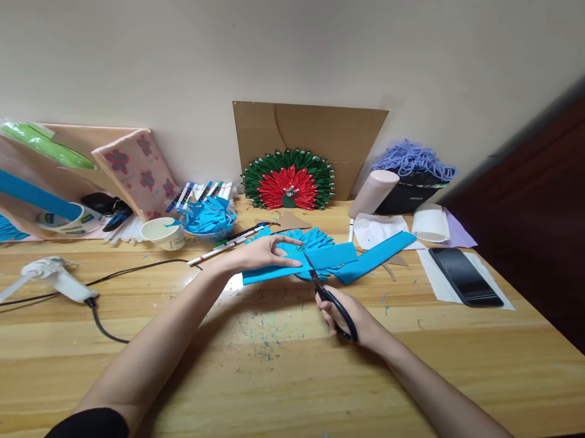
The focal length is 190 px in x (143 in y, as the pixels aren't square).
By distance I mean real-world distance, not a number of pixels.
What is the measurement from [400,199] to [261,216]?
0.40 m

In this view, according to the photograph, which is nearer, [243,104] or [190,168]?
[243,104]

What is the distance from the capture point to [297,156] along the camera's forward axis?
1.468ft

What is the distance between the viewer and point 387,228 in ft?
1.66

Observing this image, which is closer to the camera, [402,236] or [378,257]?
[378,257]

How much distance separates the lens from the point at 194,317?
0.804 feet

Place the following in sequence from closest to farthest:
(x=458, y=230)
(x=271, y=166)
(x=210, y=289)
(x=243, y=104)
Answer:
1. (x=210, y=289)
2. (x=243, y=104)
3. (x=271, y=166)
4. (x=458, y=230)

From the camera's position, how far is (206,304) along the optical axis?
0.25m

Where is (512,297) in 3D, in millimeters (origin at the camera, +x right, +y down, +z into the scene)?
(439, 207, 406)

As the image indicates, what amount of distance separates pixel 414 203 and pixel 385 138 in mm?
260

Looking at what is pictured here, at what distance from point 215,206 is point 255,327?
0.31 m

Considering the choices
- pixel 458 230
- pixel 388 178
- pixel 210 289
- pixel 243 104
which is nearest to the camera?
pixel 210 289

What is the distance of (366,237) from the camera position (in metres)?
0.48

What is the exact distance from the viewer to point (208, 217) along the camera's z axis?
0.39 meters

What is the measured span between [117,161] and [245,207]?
0.938 feet

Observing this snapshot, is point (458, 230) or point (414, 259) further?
point (458, 230)

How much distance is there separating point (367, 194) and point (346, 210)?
4.73 inches

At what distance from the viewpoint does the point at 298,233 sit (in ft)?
1.52

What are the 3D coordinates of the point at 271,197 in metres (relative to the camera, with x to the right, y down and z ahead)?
(-0.057, -0.075, 0.511)

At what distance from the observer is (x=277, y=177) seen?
1.574 feet

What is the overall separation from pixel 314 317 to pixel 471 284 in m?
0.53

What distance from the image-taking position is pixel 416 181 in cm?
45.4

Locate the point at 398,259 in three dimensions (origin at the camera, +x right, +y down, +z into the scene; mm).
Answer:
(234, 120, 440)
